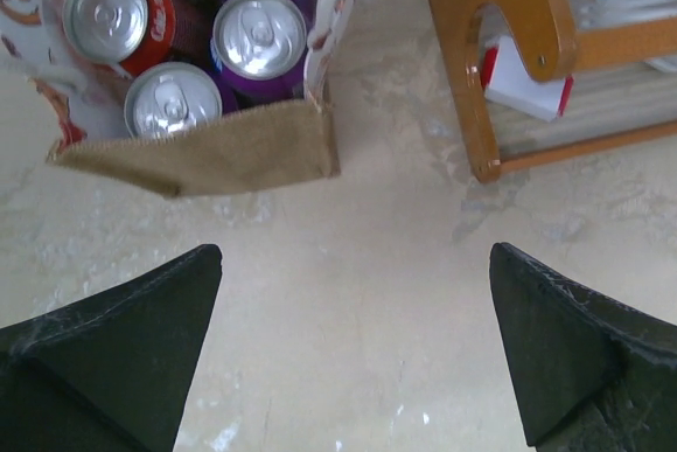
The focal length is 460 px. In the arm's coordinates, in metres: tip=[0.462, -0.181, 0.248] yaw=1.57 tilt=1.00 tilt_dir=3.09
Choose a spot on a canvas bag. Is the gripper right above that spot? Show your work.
Canvas bag: at (273, 145)
Spot straight below the gripper: (341, 255)
Error right in the image ≈ -0.043 m
Error up in the image ≈ 0.063 m
Image right, in the arm's axes = (cos(yaw), sin(yaw)) = (cos(1.57), sin(1.57)) = (0.001, 1.000)
Image up, in the arm's axes = (-sin(yaw), cos(yaw)) = (-1.000, 0.001)
Move = error right * image right + error up * image up = -0.043 * (0.001, 1.000) + 0.063 * (-1.000, 0.001) = (-0.063, -0.043) m
Target = tip + move = (0.462, -0.181) + (-0.063, -0.043) = (0.399, -0.224) m
Length of the move = sqrt((-0.063)^2 + (-0.043)^2) = 0.076 m
Lined up (within 0.02 m)? 0.076 >= 0.02, so no
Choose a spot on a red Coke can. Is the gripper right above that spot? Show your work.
Red Coke can: at (123, 21)
Spot straight below the gripper: (341, 255)
Error right in the image ≈ -0.129 m
Error up in the image ≈ 0.129 m
Image right, in the arm's axes = (cos(yaw), sin(yaw)) = (cos(1.57), sin(1.57)) = (0.001, 1.000)
Image up, in the arm's axes = (-sin(yaw), cos(yaw)) = (-1.000, 0.001)
Move = error right * image right + error up * image up = -0.129 * (0.001, 1.000) + 0.129 * (-1.000, 0.001) = (-0.129, -0.129) m
Target = tip + move = (0.462, -0.181) + (-0.129, -0.129) = (0.333, -0.310) m
Length of the move = sqrt((-0.129)^2 + (-0.129)^2) = 0.182 m
Lined up (within 0.02 m)? 0.182 >= 0.02, so no
